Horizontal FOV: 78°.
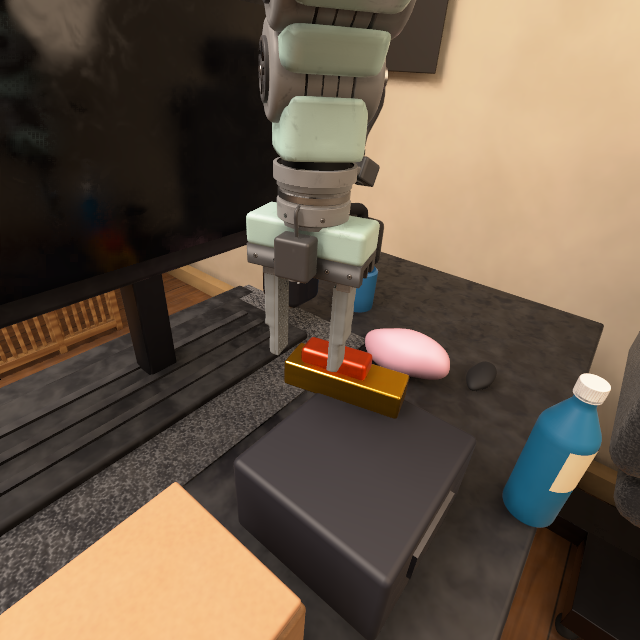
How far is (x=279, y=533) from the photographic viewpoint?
0.43 meters

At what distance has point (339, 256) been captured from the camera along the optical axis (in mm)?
333

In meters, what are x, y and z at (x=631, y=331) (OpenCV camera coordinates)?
(0.965, 0.036, 1.232)

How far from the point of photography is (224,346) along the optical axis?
773 mm

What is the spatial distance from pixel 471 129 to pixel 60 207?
1.25 metres

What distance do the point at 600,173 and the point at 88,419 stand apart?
1.38m

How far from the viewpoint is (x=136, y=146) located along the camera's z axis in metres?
0.50

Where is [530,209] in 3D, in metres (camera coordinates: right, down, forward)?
(0.675, -0.354, 1.275)

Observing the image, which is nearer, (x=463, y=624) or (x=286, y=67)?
(x=286, y=67)

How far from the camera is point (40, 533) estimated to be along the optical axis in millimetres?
467

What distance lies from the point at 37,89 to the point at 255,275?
6.151 feet

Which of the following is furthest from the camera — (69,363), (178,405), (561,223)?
(561,223)

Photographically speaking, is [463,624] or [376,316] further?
[376,316]

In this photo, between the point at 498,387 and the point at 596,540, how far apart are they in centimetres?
80.1

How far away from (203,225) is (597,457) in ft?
5.22

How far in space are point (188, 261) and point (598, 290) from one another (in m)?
1.24

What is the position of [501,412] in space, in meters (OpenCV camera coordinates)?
(0.316, 0.161, 0.692)

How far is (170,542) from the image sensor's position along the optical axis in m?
0.33

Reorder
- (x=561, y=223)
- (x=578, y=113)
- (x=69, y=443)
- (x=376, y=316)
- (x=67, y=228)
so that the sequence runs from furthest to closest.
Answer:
(x=561, y=223) → (x=578, y=113) → (x=376, y=316) → (x=69, y=443) → (x=67, y=228)

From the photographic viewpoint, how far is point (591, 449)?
0.43 metres

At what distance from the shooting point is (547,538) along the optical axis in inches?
50.55

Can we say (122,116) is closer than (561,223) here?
Yes

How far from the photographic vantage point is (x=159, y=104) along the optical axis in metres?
0.51
